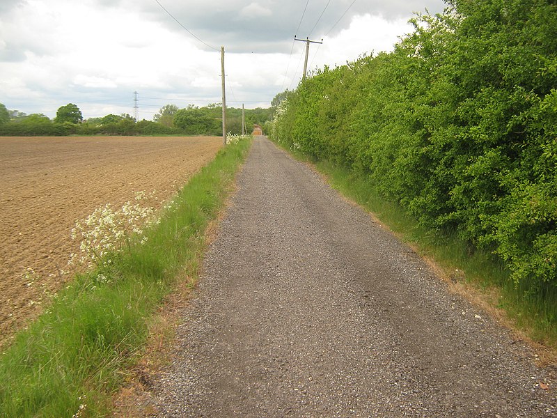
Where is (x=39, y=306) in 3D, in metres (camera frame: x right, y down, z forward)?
(-3.49, 1.42, 5.39)

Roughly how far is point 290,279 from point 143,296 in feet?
6.58

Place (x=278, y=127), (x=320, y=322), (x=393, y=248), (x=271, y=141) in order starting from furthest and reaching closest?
(x=271, y=141), (x=278, y=127), (x=393, y=248), (x=320, y=322)

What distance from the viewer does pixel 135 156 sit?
37.5 meters

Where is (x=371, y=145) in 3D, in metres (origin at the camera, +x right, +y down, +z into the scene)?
(2.31, -1.57, 9.18)

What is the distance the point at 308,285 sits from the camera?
515 centimetres

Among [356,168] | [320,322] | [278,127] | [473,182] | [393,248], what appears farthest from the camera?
[278,127]

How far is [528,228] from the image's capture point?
13.2ft

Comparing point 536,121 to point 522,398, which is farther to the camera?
point 536,121

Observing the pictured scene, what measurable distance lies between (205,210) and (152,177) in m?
12.3

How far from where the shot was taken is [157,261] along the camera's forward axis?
17.3ft

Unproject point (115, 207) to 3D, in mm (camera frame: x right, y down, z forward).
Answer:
(-5367, -57, 12188)

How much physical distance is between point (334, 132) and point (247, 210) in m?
7.99

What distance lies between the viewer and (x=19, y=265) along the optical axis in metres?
7.41

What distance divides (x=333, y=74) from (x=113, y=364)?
18673 mm

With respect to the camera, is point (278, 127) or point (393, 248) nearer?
point (393, 248)

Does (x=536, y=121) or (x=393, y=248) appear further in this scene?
(x=393, y=248)

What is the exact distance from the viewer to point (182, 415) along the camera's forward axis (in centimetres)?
280

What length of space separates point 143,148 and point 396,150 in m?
49.5

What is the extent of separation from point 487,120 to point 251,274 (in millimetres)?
3795

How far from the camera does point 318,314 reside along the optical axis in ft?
14.2

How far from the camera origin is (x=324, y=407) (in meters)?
2.87

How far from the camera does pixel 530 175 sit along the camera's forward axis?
4.38 metres
